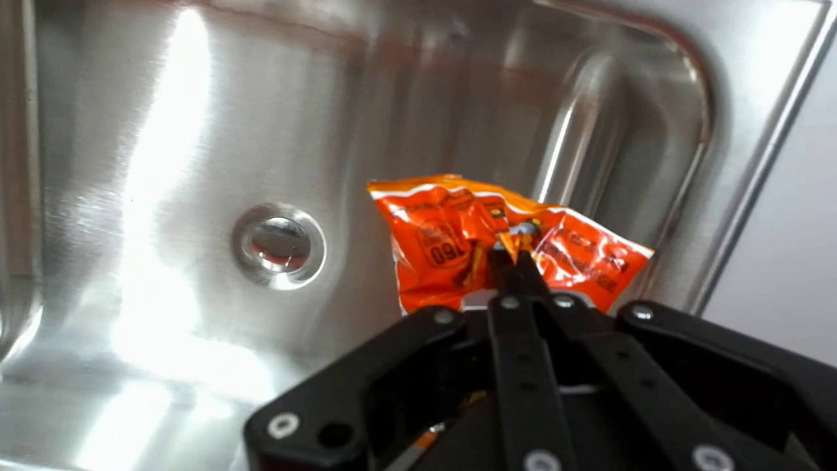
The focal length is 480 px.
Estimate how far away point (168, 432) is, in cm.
36.0
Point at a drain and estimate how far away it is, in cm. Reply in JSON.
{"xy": [277, 234], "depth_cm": 34.7}
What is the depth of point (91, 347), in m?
0.368
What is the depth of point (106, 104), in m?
0.320
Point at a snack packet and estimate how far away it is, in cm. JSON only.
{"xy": [458, 218], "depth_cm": 17.0}
